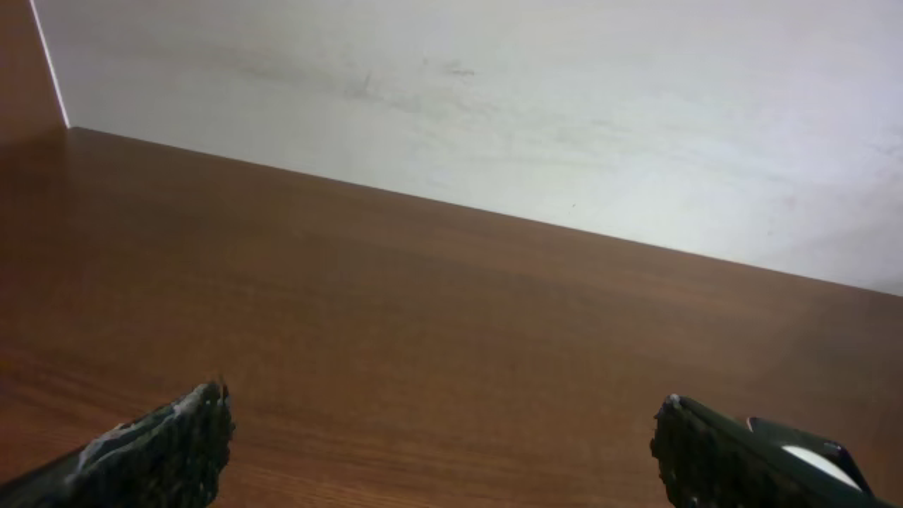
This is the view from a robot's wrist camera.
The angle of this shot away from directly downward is 60°.
